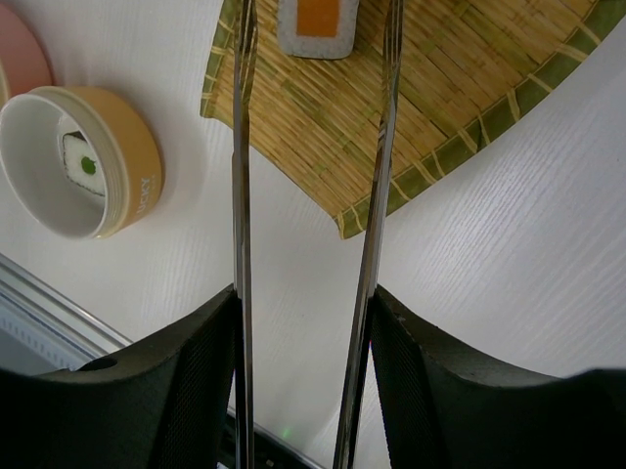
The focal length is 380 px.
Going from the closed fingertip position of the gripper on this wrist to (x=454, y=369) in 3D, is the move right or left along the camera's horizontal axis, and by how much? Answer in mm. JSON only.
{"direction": "right", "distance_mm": 29}

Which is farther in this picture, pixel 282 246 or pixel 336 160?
pixel 282 246

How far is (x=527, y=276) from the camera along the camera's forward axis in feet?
0.78

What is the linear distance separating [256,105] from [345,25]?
0.07 meters

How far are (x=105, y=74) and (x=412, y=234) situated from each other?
10.32 inches

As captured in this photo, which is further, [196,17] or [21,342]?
[21,342]

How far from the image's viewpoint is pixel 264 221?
29.5cm

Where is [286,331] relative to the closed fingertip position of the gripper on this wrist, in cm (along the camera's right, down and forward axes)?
(-2.0, 6.1, 18.3)

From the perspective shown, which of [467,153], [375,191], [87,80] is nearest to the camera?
[467,153]

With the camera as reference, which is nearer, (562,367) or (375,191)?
(375,191)

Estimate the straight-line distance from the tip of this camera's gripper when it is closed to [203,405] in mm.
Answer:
65

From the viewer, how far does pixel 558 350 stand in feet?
0.82

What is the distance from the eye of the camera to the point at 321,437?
370mm

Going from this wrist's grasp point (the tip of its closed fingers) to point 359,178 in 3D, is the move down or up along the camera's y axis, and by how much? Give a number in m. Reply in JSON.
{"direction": "up", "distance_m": 0.055}

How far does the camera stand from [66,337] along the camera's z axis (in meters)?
0.47

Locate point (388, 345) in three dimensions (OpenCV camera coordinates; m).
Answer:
(0.021, 0.029, 0.105)

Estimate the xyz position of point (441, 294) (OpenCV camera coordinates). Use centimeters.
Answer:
(8.9, 3.9, 26.5)

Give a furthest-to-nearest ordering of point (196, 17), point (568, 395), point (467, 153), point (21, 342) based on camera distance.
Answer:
point (21, 342), point (196, 17), point (467, 153), point (568, 395)

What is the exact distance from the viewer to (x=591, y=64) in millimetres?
187

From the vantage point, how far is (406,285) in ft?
0.89

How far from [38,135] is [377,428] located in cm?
37.6

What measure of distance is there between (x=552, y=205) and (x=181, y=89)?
0.26m

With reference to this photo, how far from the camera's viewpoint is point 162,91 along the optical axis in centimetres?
28.2

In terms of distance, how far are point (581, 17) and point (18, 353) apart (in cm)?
68.7

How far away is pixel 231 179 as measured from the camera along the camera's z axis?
290mm

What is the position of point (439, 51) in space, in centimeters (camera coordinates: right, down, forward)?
(6.7, -9.8, 20.0)
